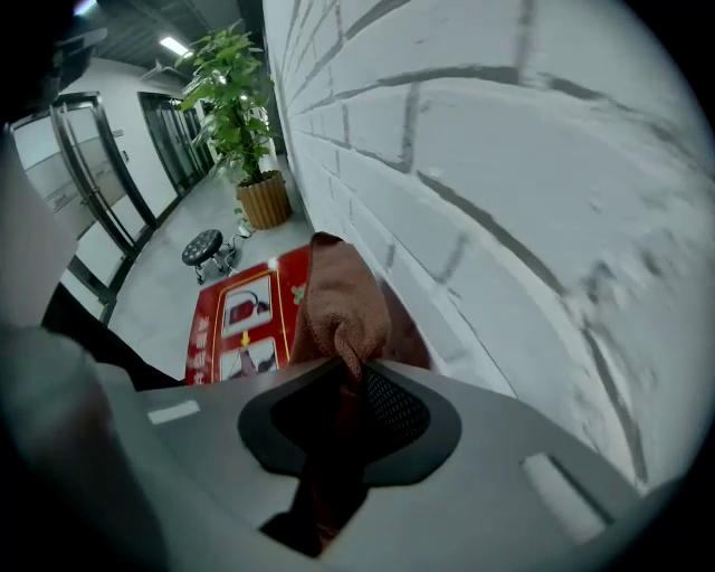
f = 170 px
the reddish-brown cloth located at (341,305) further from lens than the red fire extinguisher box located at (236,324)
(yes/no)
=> no
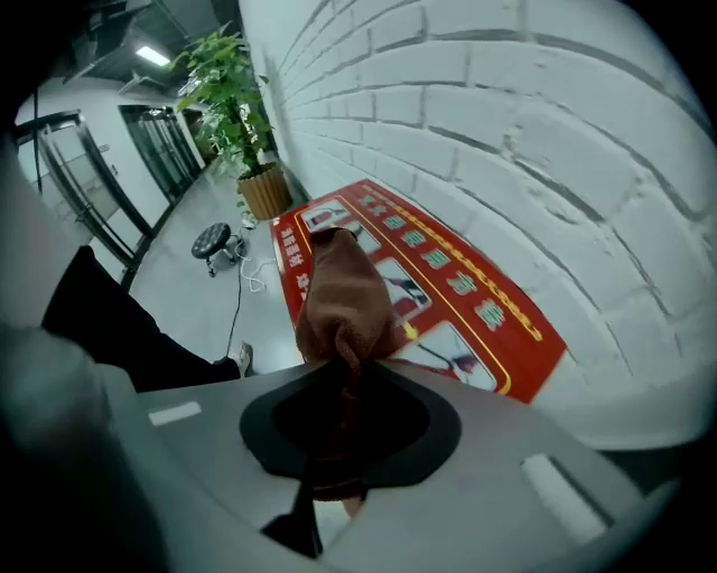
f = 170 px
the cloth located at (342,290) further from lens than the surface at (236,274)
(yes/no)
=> no
